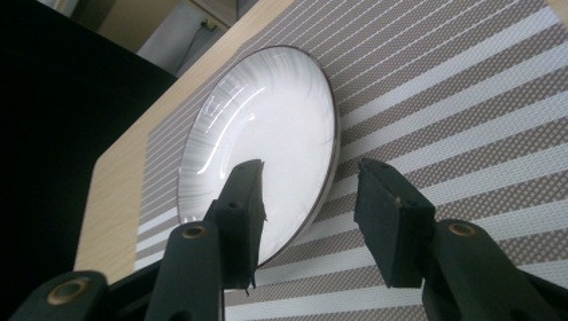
(1) Which is the far one, pixel x=464, y=121 or the plate located at x=268, y=141?
Solution: the plate located at x=268, y=141
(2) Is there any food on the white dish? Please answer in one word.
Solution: No
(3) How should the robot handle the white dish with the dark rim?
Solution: The robot should grip it gently by the rim and keep it level to avoid chipping or dropping it.
(4) From the viewpoint of this shot, is the placemat located at x=457, y=100 under 30 cm away? (Y/N)
Solution: Y
(5) Could you estimate how far pixel x=292, y=158 is from the camera?
Solution: 23.6 cm
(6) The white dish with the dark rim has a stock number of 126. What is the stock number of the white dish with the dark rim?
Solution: The stock number of the white dish is 126.
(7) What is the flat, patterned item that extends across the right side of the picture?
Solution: It is a striped placemat in grey and white.
